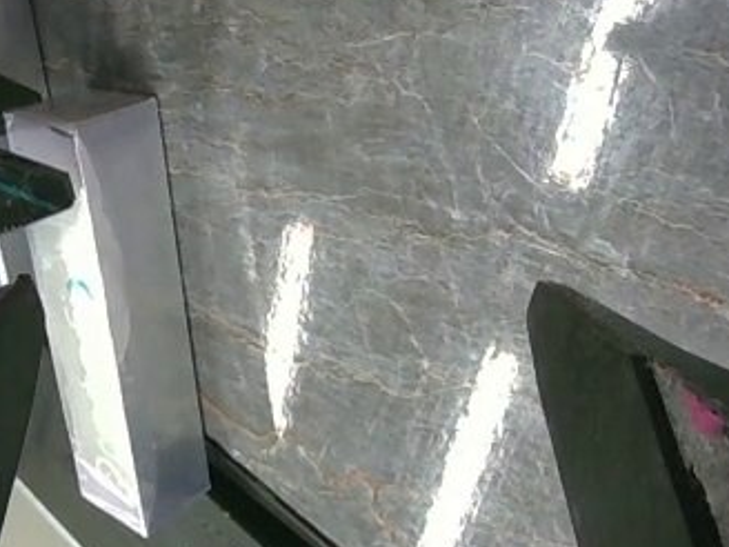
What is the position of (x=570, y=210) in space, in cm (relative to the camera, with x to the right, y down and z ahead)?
(5.0, -1.6, 21.7)

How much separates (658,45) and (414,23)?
0.064 meters

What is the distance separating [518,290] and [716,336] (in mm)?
50

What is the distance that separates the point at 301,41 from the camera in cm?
24.9

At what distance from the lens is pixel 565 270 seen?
0.739 ft

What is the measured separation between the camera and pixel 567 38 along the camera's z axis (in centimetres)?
20.0

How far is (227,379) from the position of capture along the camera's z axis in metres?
0.337

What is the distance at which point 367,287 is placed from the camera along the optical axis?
10.68 inches

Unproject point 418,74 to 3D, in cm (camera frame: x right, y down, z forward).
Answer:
(1.4, -5.3, 22.9)

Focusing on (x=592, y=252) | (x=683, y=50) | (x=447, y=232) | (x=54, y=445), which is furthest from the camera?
(x=54, y=445)

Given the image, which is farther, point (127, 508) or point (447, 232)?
point (127, 508)

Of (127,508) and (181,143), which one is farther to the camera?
(127,508)

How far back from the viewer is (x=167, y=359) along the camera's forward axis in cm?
33.1

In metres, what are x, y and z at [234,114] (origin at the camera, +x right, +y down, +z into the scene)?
(-0.042, -0.052, 0.278)

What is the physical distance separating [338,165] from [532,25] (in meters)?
0.077

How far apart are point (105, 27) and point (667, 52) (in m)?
0.201

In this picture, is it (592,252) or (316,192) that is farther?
(316,192)

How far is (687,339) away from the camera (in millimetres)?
212

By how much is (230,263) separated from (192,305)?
3.5cm

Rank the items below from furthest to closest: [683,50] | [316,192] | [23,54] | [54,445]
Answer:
[54,445]
[23,54]
[316,192]
[683,50]

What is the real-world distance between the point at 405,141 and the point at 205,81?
3.15 inches

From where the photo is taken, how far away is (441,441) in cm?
27.7

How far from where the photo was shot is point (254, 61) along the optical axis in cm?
26.4
